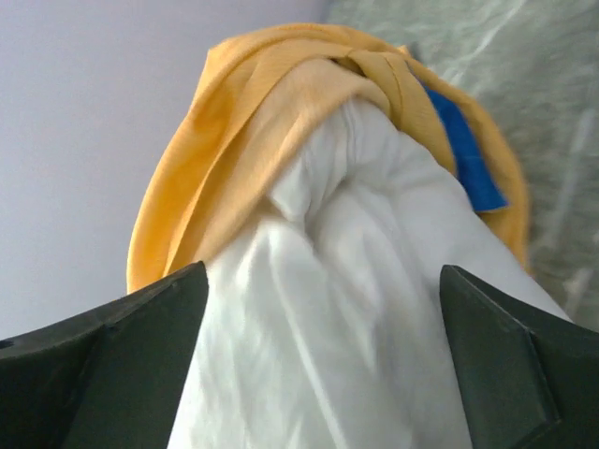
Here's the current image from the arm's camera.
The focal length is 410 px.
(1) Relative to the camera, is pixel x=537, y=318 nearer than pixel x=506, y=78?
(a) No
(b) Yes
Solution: b
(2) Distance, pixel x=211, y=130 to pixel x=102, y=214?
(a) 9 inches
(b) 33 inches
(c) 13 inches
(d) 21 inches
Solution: d
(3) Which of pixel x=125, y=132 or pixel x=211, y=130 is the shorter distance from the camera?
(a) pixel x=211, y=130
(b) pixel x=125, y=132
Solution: a
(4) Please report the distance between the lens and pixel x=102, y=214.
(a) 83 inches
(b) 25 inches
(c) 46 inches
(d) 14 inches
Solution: b
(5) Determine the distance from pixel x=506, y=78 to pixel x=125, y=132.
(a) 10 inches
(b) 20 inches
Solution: b
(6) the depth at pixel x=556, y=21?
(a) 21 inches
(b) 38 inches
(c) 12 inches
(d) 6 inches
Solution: c
